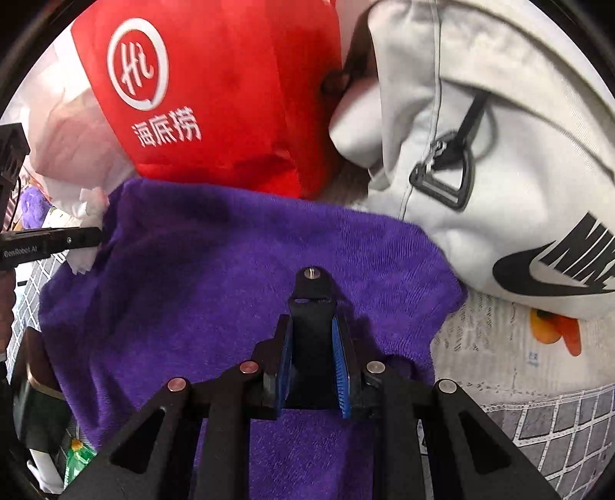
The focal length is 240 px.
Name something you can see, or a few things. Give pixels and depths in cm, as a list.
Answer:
- white bag (500, 173): 8.0 cm

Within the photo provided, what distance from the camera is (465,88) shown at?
0.226 ft

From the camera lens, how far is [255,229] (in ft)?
0.552

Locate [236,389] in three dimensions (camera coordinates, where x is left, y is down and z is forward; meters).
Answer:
(0.024, 0.039, 0.063)

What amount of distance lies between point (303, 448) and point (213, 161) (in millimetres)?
195

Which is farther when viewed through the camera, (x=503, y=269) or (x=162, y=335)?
(x=162, y=335)

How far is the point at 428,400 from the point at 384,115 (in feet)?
0.447

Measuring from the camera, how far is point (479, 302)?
0.135m

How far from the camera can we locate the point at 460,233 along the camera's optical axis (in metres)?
0.110

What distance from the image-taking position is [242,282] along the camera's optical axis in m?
0.157

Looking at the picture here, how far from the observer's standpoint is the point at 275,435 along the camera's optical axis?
0.338 feet

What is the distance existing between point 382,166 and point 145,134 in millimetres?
199

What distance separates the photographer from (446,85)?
0.248ft

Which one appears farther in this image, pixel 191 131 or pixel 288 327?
pixel 191 131

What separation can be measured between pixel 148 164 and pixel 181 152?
0.241 ft

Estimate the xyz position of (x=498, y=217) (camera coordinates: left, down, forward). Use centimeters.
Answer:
(-9.2, -2.2, 8.9)

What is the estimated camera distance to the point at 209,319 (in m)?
0.144
